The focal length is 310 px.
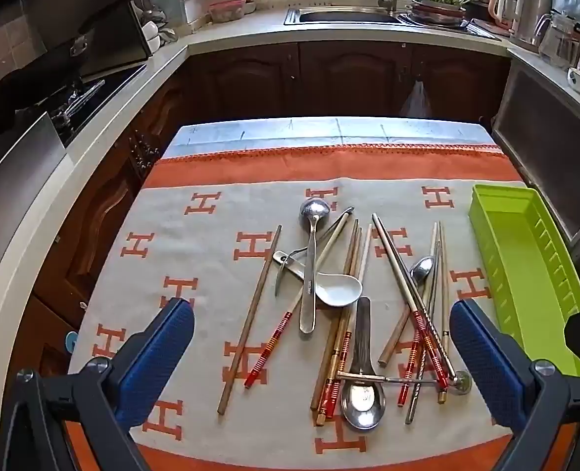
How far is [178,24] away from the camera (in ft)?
2.80

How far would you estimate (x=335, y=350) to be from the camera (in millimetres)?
284

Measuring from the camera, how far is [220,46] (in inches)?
30.88

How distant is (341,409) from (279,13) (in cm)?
128.0

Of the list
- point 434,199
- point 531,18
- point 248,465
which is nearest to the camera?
point 248,465

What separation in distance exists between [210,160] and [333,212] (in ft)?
0.80

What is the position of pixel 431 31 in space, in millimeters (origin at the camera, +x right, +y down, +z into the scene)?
(444, -654, 738)

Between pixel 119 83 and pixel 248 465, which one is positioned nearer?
pixel 248 465

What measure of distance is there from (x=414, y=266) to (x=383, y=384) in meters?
0.14

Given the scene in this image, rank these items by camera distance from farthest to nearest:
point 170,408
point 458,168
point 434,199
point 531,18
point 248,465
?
1. point 531,18
2. point 458,168
3. point 434,199
4. point 170,408
5. point 248,465

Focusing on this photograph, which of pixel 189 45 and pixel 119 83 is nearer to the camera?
pixel 119 83

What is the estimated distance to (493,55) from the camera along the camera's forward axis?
72.3 cm

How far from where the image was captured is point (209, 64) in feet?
2.73

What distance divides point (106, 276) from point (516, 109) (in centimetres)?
117.8

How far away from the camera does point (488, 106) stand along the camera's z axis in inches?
34.84

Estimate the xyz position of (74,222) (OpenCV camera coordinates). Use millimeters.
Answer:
(-354, -15, 409)

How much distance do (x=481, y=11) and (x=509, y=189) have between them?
1.15m

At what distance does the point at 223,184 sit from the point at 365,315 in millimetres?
302

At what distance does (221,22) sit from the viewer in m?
0.97

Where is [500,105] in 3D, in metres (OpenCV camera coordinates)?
(0.753, -0.464, 0.830)

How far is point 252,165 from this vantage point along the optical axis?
1.603ft

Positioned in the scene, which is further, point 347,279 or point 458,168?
point 458,168

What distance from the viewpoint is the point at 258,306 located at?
0.33m
